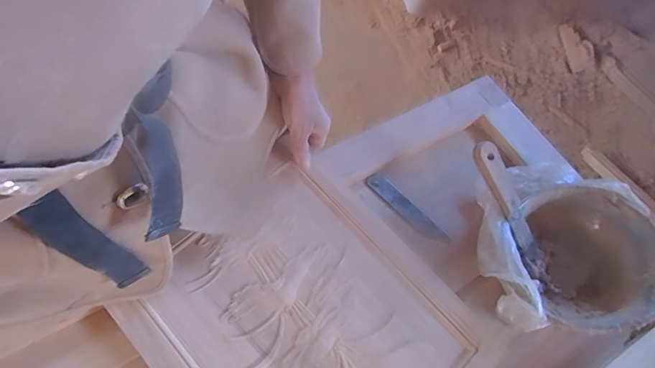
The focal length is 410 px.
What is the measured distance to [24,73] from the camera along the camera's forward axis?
0.416 ft

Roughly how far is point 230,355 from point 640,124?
66.29 inches

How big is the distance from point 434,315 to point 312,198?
0.205 m

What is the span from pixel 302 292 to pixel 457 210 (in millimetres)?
242

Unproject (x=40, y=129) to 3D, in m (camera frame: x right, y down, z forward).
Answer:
(-0.101, -0.019, 0.146)

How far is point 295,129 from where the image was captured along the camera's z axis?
19.19 inches

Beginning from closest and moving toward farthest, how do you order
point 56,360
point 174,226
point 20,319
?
point 174,226
point 20,319
point 56,360

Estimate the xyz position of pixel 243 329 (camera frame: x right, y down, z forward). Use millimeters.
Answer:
(-93, 160, 456)

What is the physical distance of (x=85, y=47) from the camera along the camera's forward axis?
5.58 inches

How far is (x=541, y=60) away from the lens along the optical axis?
163.5 centimetres

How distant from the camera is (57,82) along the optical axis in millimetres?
140

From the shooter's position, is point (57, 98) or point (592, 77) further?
point (592, 77)

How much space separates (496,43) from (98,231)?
5.496ft

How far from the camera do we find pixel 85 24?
136 millimetres

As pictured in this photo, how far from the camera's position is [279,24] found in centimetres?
39.5

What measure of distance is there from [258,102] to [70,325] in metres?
0.320

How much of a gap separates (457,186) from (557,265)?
16.4cm

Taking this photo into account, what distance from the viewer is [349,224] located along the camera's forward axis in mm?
524

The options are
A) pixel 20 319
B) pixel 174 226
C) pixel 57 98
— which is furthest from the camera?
pixel 20 319

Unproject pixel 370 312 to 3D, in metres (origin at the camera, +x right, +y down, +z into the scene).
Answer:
(0.051, 0.149, 0.481)

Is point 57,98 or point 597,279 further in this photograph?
point 597,279

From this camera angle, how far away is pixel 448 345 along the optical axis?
0.477 meters

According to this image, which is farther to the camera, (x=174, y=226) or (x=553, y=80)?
(x=553, y=80)
